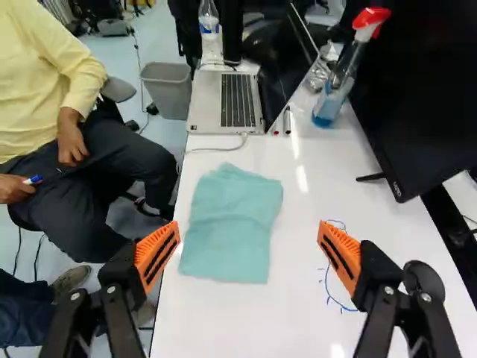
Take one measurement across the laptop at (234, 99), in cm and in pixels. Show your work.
True size ~ 35.7 cm
Edge pixels: (190, 131), (313, 42)
Size in the image = sqrt((313 - 190)**2 + (131 - 42)**2) = 152 px
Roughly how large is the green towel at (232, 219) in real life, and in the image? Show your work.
True size ~ 23.8 cm
Edge pixels: (221, 280), (242, 170)
Size in the image = sqrt((242 - 221)**2 + (280 - 170)**2) = 112 px
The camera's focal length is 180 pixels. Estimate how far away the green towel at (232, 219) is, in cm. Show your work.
Distance = focal length * true size / size in the image = 180 * 23.8 / 112 = 38.2 cm
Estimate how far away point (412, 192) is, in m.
0.345
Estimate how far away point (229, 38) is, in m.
0.631
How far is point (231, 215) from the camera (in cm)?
36.2
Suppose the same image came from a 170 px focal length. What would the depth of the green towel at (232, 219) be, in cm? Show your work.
Distance = focal length * true size / size in the image = 170 * 23.8 / 112 = 36.1 cm
